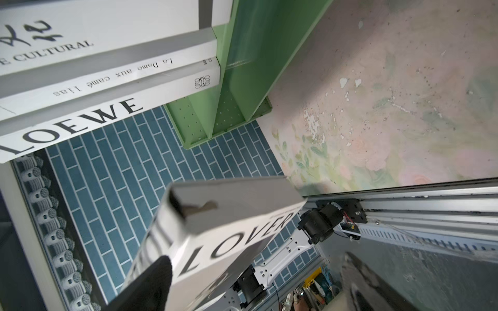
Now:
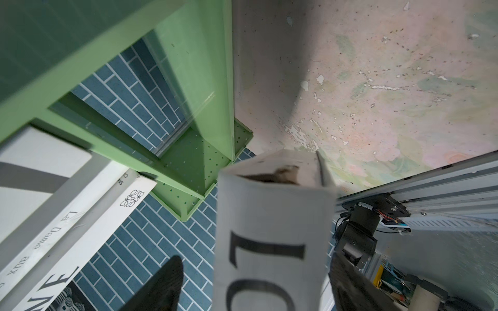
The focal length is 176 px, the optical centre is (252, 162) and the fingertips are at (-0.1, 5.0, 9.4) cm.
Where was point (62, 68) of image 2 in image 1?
out of view
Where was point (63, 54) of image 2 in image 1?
out of view
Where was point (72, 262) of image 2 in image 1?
[144, 100]
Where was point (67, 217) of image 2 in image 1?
[166, 62]
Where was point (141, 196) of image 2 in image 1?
[206, 85]
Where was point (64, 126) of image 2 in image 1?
out of view
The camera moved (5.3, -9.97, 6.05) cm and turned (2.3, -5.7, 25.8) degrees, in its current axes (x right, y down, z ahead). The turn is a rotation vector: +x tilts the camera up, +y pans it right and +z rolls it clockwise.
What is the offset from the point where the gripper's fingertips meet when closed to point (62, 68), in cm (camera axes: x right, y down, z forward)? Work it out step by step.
Match in image 1: out of view, so can't triangulate
Estimated depth ~ 8.7 cm
Right of the camera ~ -9.4 cm
Down from the camera ~ -4.4 cm
From the fingertips = (right, down, depth) - fingertips = (-9.4, -4.4, 8.7) - (-0.1, 5.0, 9.4) = (-9.3, -9.4, -0.7) cm
Between the fingers? no
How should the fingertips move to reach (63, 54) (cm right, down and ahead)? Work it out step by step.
Match in image 1: out of view, so can't triangulate
Estimated depth ~ 8.7 cm
Right of the camera ~ -9.3 cm
Down from the camera ~ -5.0 cm
From the fingertips = (right, down, depth) - fingertips = (-9.3, -5.0, 8.7) - (-0.1, 5.0, 9.4) = (-9.2, -10.0, -0.7) cm
Between the fingers? no
